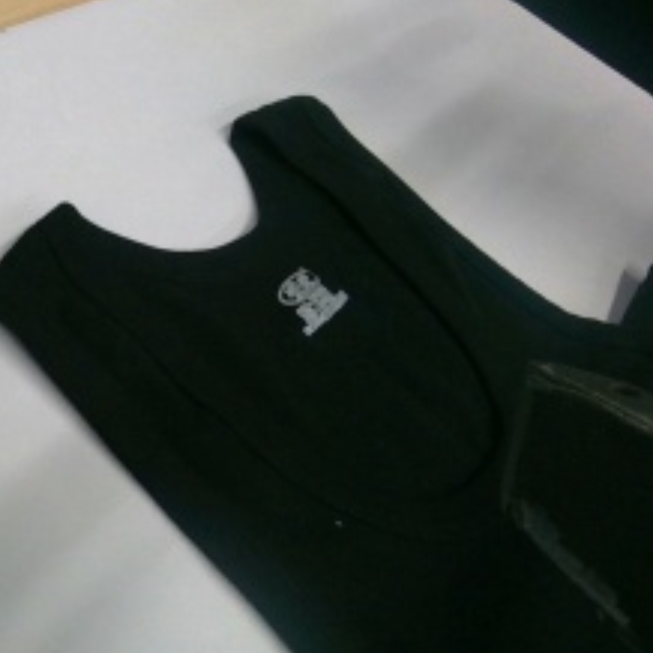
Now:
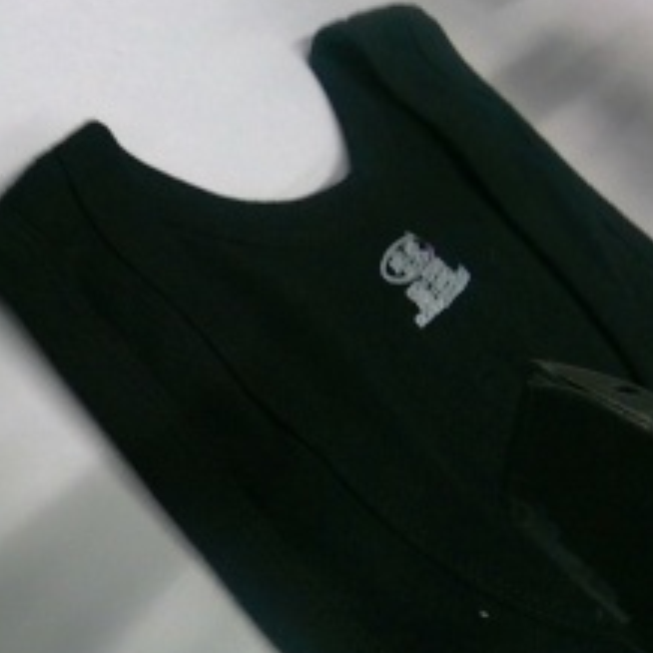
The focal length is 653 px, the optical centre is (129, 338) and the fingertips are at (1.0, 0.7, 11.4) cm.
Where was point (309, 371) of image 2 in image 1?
[221, 368]
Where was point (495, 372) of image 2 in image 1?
[363, 366]
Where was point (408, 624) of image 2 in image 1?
[283, 529]
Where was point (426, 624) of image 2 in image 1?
[296, 529]
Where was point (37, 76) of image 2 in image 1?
[25, 170]
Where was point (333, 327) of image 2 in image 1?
[240, 337]
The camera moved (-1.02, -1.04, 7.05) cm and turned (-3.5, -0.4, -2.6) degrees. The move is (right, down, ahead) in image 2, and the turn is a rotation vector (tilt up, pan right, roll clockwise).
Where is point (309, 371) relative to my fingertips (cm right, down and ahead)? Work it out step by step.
Same point in image 1: (221, 368)
Lens distortion: small
Corrected for the turn = (221, 368) rotated by (3.5, 0.4, 2.6) degrees = (225, 332)
Parallax in x = 225 - 309 = -84 px
Pixels from centre = 225 - 129 = 96 px
Depth = (focal length * move right - pixels from centre * move ahead) / parallax = (653 * (-1.02) - 96 * 7.05) / (-84) = (-666.06 - 676.8) / (-84) = -1342.86 / (-84) = 16.0 cm
Right of the camera = (x - centre x) * depth / focal length = (309 - 129) * 16.0 / 653 = 4.4 cm
Down from the camera = (y - centre y) * depth / focal length = (371 - 338) * 16.0 / 653 = 0.8 cm
From the fingertips = (right, down, depth) - fingertips = (4.4, 0.8, 16.0) - (1.0, 0.7, 11.4) = (3.4, 0.1, 4.6) cm
Between the fingers? no
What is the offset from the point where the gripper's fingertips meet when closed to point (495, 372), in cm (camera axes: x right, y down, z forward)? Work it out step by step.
Same point in image 1: (363, 366)
Lens distortion: small
Corrected for the turn = (363, 366) rotated by (3.5, 0.4, 2.6) degrees = (367, 337)
Parallax in x = 367 - 495 = -128 px
Pixels from centre = 367 - 129 = 238 px
Depth = (focal length * move right - pixels from centre * move ahead) / parallax = (653 * (-1.02) - 238 * 7.05) / (-128) = (-666.06 - 1677.9) / (-128) = -2343.96 / (-128) = 18.3 cm
Right of the camera = (x - centre x) * depth / focal length = (495 - 129) * 18.3 / 653 = 10.3 cm
Down from the camera = (y - centre y) * depth / focal length = (372 - 338) * 18.3 / 653 = 1.0 cm
From the fingertips = (right, down, depth) - fingertips = (10.3, 1.0, 18.3) - (1.0, 0.7, 11.4) = (9.3, 0.3, 6.9) cm
Between the fingers? no
